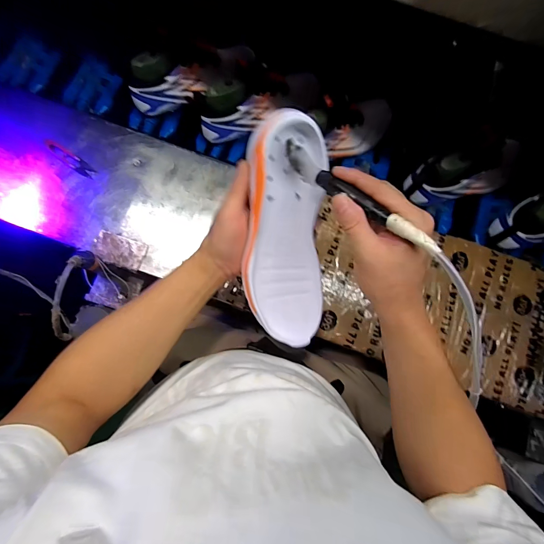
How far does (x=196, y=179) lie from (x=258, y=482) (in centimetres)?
46.8

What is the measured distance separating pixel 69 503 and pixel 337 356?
0.488 meters

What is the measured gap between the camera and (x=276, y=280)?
38.8 cm

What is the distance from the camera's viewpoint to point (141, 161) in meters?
0.553

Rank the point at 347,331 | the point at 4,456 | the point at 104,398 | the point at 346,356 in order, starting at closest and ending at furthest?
the point at 4,456
the point at 104,398
the point at 347,331
the point at 346,356

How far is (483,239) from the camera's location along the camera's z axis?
0.635 m

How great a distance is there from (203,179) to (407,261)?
394 mm

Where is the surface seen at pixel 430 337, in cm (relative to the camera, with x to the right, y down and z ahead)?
(14.4, 5.9, 30.6)

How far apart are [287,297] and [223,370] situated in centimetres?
11.5

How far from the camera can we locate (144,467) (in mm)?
215

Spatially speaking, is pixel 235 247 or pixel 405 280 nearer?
pixel 405 280

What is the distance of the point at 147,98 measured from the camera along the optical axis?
0.562 m

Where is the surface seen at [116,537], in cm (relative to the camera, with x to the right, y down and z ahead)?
(-8.6, 14.5, 17.1)

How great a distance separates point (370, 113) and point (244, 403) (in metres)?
0.541

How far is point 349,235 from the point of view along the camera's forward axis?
11.56 inches

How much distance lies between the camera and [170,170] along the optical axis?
554 mm

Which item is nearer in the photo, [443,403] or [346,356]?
[443,403]

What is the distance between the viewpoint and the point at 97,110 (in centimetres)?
59.8

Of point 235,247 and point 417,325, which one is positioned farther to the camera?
point 235,247

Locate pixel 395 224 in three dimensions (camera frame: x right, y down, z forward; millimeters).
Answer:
(102, -40, 278)

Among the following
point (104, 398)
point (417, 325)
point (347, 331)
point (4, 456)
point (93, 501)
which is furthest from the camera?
point (347, 331)

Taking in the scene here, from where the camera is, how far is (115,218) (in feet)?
1.747

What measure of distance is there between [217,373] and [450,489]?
25.3 cm
